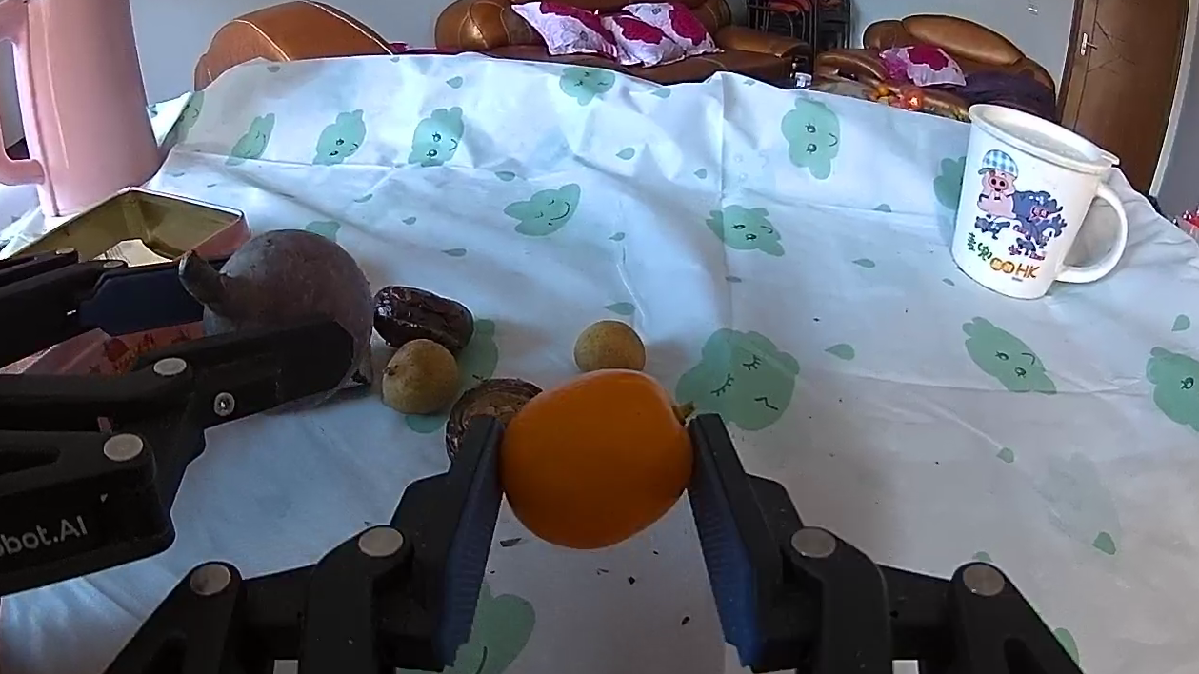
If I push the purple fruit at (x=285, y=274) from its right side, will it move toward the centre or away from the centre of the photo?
away from the centre
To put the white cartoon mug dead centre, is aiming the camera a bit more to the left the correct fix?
no
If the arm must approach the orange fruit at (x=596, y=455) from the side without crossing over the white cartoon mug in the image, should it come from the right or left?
left
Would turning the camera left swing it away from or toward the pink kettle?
toward
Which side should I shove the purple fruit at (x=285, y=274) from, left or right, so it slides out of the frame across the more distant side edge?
left
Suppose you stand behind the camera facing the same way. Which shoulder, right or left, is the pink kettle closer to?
left
